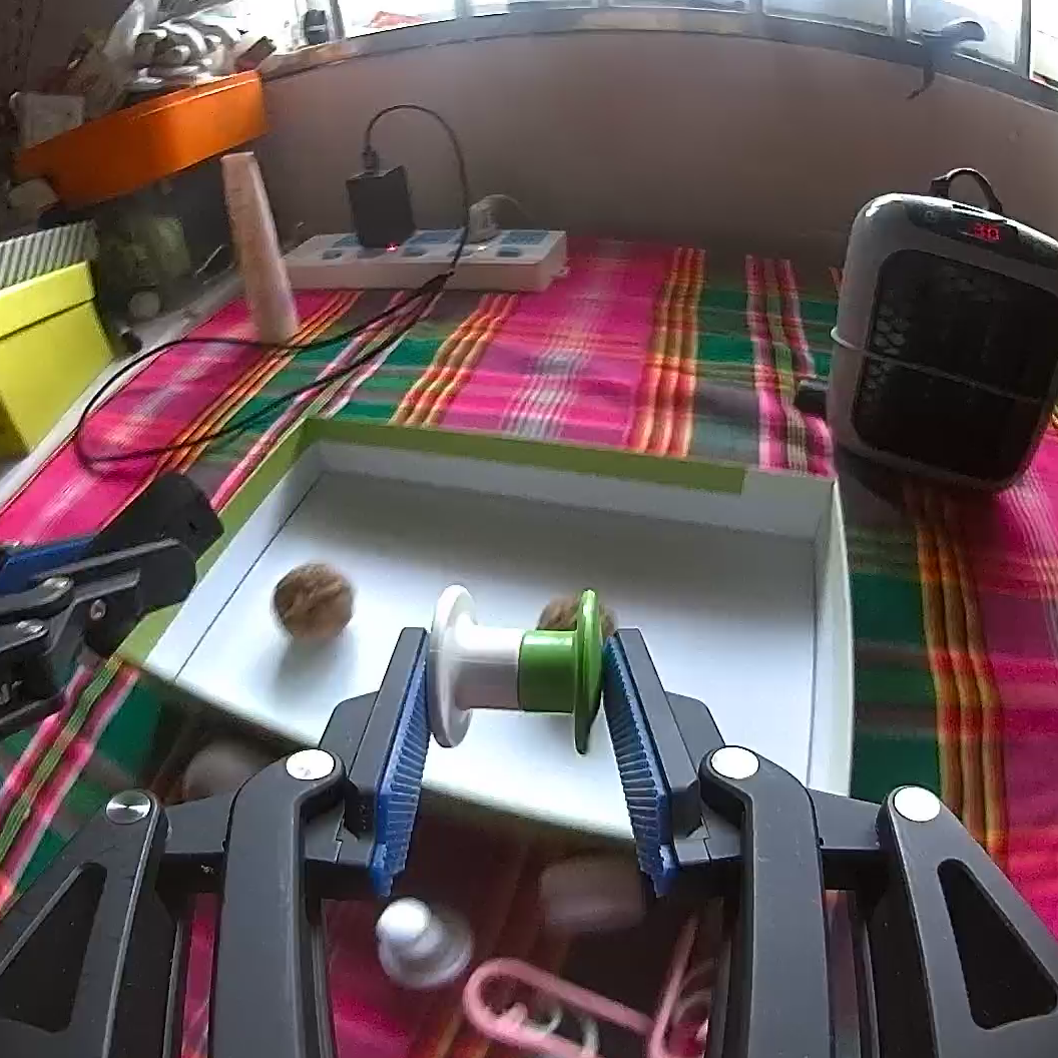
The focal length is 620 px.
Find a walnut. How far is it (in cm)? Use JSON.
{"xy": [314, 602], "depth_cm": 21.3}
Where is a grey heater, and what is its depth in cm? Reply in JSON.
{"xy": [955, 342], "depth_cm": 20.7}
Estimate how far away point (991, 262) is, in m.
0.181
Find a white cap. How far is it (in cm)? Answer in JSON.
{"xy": [424, 938], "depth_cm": 13.0}
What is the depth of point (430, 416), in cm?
33.2
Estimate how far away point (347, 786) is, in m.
0.074
